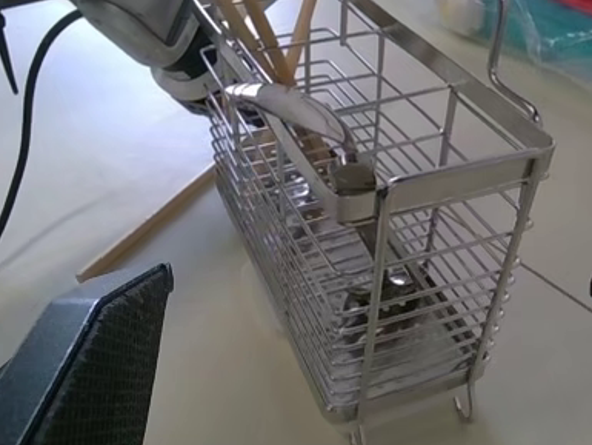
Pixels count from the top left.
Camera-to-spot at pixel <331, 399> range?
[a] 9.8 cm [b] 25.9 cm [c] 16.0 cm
[b]
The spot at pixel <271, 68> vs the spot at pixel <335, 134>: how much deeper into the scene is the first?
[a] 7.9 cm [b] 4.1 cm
[a]
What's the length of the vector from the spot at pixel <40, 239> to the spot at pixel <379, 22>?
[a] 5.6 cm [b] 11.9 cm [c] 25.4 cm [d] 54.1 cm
[c]
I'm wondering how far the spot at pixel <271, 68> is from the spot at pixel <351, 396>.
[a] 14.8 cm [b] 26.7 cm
[a]
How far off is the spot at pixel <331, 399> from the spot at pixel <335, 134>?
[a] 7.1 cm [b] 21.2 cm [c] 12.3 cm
[c]
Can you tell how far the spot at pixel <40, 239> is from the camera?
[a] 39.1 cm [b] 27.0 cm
[a]
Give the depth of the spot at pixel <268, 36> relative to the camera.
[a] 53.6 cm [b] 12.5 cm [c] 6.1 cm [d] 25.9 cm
[d]
